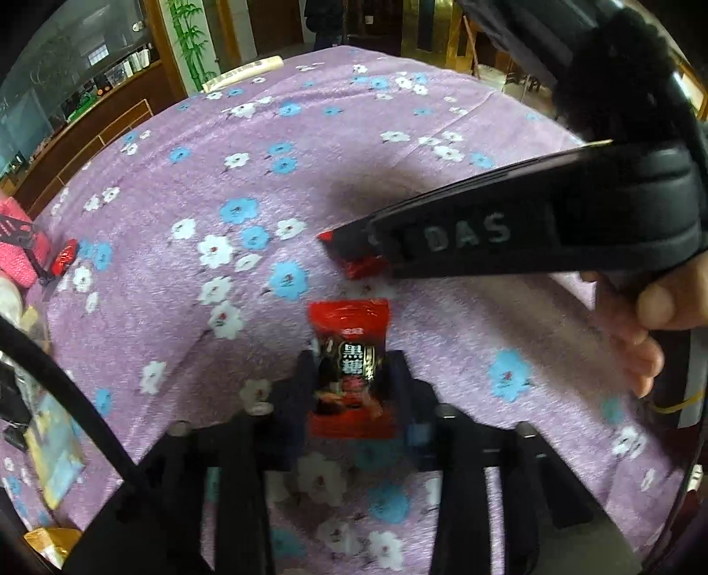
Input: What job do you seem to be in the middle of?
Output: It looks like a small wrapped packet on the table is being picked up or put down with a gripper.
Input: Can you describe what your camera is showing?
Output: A small red-and-black packet sits between dark gripper jaws over a purple tablecloth with blue and white flowers, while a hand holds a black device marked "DAS" on the right.
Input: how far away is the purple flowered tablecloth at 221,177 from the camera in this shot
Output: 197 millimetres.
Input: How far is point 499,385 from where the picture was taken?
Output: 116 millimetres.
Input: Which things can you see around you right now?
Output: I can see a red-and-black packet, a flowered tablecloth, dark gripper jaws, a black device marked "DAS", a hand, and some items at the table's left edge.
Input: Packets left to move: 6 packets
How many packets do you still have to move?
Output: I still have 6 packets to move.
